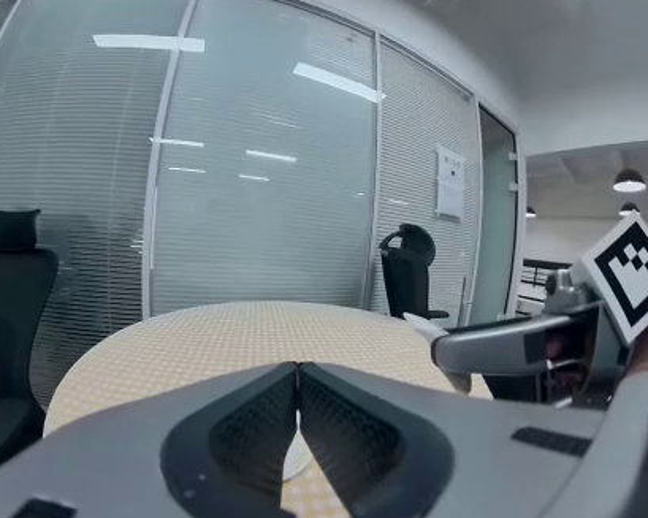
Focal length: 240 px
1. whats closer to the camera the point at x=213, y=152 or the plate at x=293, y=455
the plate at x=293, y=455
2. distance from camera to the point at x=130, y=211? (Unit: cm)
75.4 cm
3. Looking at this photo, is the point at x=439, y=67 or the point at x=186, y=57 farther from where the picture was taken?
the point at x=439, y=67
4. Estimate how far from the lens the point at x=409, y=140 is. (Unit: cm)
133.9 cm
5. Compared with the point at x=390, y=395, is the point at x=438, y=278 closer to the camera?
no
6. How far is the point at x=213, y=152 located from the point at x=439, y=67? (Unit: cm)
172.8 cm
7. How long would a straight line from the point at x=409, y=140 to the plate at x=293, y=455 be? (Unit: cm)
155.2 cm
